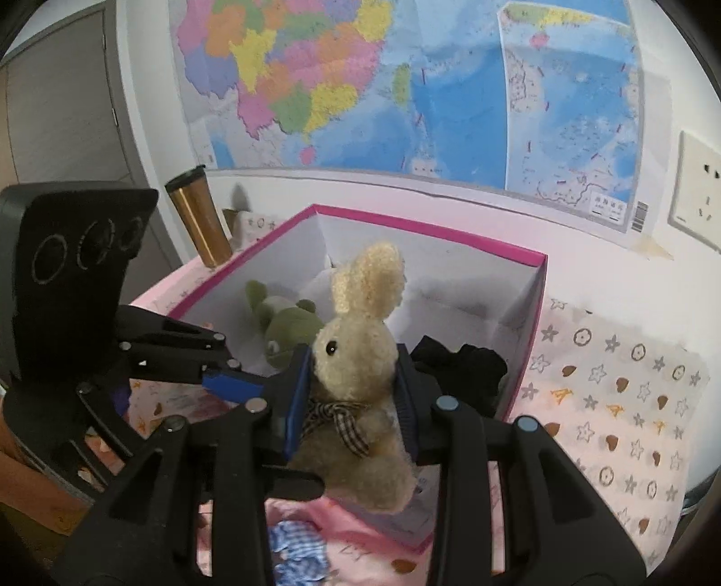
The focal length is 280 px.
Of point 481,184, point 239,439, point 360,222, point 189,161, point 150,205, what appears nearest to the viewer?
point 239,439

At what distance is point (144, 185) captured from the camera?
1090mm

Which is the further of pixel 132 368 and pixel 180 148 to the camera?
pixel 180 148

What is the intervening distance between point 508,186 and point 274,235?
26.6 centimetres

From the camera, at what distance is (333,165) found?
353 mm

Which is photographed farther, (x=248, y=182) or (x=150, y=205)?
(x=248, y=182)

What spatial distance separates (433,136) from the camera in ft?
0.791

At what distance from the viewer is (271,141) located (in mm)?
405

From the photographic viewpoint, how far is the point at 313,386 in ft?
0.336

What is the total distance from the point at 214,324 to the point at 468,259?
28.3cm

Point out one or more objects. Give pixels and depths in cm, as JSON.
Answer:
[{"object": "pink box", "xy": [428, 230], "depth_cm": 26.9}, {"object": "copper tumbler", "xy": [198, 217], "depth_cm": 45.0}, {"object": "beige plush bunny", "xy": [356, 347], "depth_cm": 9.8}]

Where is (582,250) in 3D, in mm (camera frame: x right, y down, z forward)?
(223, -31, 196)

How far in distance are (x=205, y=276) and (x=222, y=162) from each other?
281 millimetres

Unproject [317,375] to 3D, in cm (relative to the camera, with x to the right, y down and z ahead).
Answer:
(-1.3, 3.5, 10.2)

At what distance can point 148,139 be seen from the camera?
0.948 metres

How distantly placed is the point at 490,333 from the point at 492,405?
114 mm

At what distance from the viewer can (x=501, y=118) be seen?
0.186 meters

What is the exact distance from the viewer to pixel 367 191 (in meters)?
0.344
